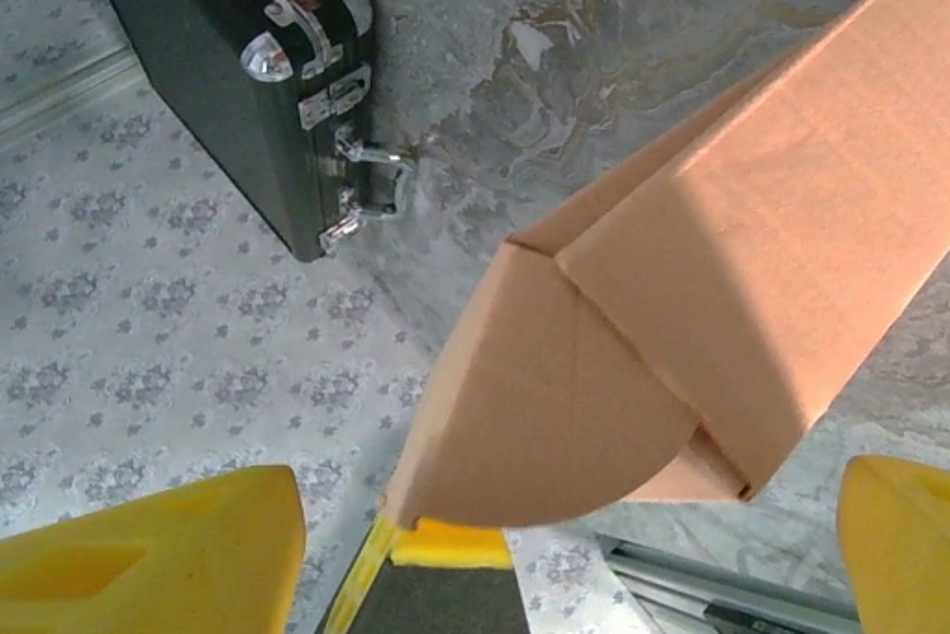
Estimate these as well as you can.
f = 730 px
**Question:** For alignment with the box at pixel (x=802, y=202), how should the TCP move across and up or down in its own frame?
**Answer:** right by 1.4 inches, up by 1.0 inches

**Question:** Estimate the distance from the camera to the box at pixel (x=802, y=202).
**Answer:** approx. 4.4 inches

